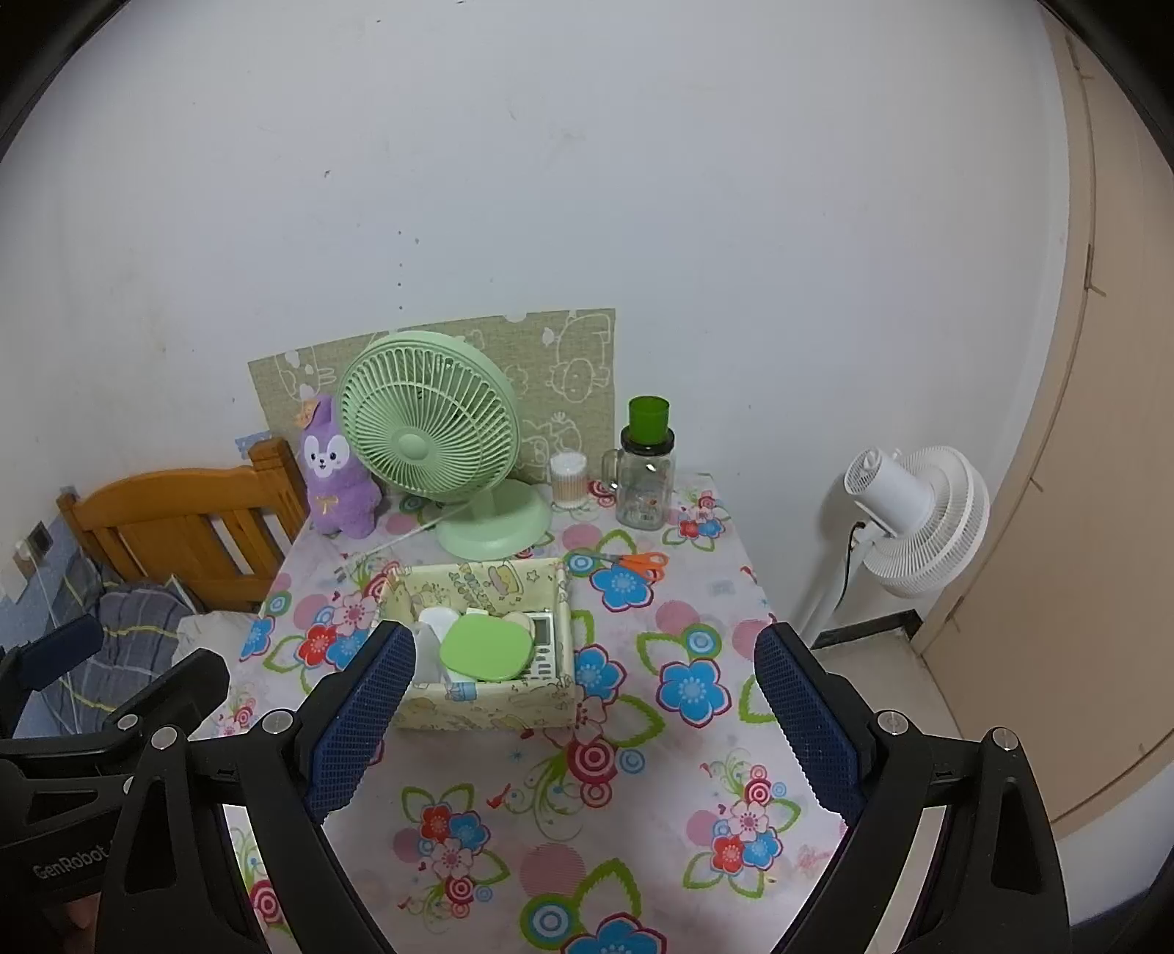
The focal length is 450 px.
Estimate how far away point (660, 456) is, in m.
0.57
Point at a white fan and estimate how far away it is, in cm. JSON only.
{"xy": [927, 501], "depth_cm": 60.9}
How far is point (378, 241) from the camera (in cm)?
49.8
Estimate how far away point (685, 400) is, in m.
0.69
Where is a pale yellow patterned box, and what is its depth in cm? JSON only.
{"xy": [503, 588], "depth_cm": 48.8}
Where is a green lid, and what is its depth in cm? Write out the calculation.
Location: (646, 412)
Edges: (649, 395), (649, 445)
Size in the image = 445 - 395 = 50 px
Actual size: about 6.4 cm
Distance = focal length * actual size / size in the image = 450 * 6.4 / 50 = 57.6 cm
